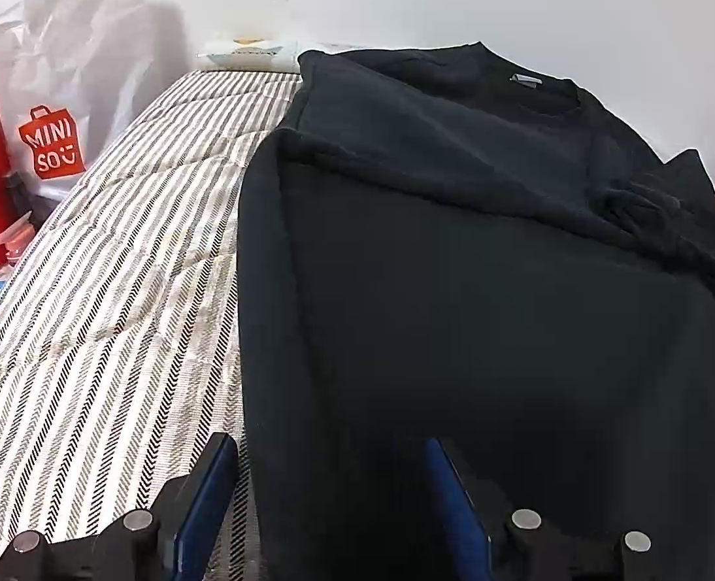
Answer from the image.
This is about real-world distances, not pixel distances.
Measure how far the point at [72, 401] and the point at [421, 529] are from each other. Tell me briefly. Around 0.133 metres, point to point.
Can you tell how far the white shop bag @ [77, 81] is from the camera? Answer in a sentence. The camera is 0.319 metres from the white shop bag @ [77, 81].
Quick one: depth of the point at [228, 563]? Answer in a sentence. The depth is 0.093 metres.
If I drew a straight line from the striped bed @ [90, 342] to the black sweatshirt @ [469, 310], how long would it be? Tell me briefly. Straight line: 0.164 metres.
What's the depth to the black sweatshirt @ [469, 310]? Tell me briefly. 0.176 metres.
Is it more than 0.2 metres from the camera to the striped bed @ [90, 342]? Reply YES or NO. NO
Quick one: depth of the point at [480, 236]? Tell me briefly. Roughly 0.217 metres.
